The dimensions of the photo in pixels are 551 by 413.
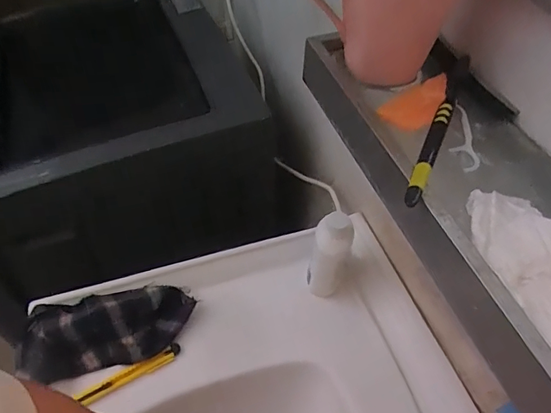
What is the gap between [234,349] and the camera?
0.57 meters

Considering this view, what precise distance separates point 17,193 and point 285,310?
0.41 m

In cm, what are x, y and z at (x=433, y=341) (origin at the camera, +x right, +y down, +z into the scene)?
(20.3, 17.4, 56.1)

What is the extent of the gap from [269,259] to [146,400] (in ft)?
0.79

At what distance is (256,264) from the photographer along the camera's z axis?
628 mm

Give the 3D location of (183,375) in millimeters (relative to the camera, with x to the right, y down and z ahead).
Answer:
(-112, 206, 532)

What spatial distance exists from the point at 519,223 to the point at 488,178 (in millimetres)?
54

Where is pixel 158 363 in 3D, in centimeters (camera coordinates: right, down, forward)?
(-14.1, 19.0, 52.7)

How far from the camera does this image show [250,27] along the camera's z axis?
65.8 centimetres

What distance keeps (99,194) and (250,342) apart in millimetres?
314

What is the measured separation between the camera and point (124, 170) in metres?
0.65

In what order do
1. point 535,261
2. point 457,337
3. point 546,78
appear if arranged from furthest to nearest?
point 457,337 → point 546,78 → point 535,261

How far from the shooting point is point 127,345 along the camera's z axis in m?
0.52

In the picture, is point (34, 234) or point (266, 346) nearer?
point (266, 346)

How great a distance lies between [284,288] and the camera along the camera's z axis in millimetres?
616

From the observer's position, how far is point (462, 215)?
0.28m

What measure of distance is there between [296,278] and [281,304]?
0.04m

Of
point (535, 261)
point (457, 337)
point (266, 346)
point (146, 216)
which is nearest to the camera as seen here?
point (535, 261)

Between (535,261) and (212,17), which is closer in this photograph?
(535,261)

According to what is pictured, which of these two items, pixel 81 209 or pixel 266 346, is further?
pixel 81 209

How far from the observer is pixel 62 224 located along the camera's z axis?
2.154 feet

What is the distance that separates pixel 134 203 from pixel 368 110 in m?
0.48

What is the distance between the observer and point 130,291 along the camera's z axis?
22.88 inches
